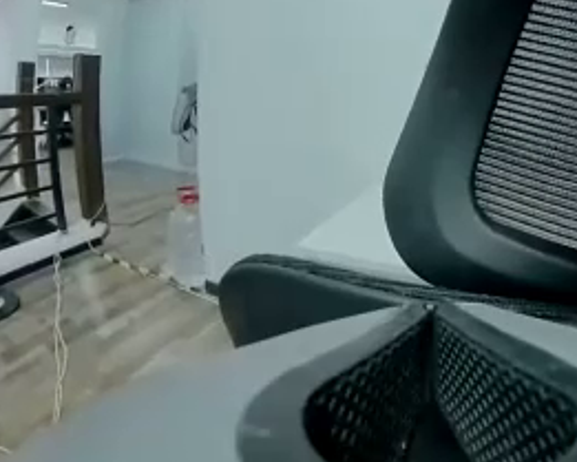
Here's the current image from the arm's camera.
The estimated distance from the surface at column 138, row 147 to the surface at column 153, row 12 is 1883 mm.
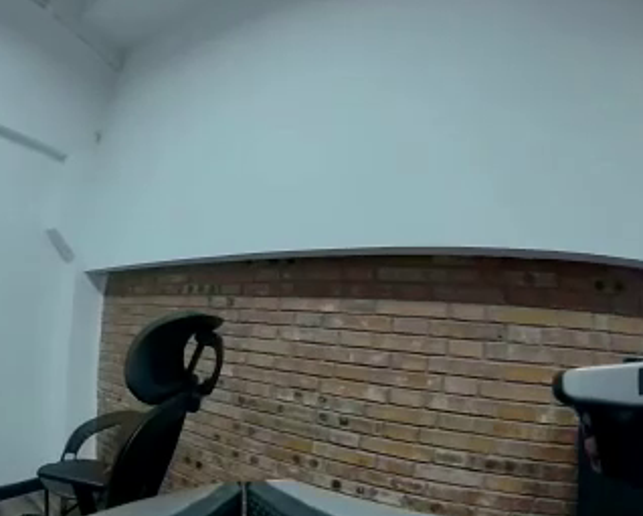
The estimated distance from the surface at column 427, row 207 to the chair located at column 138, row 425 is 992 mm.
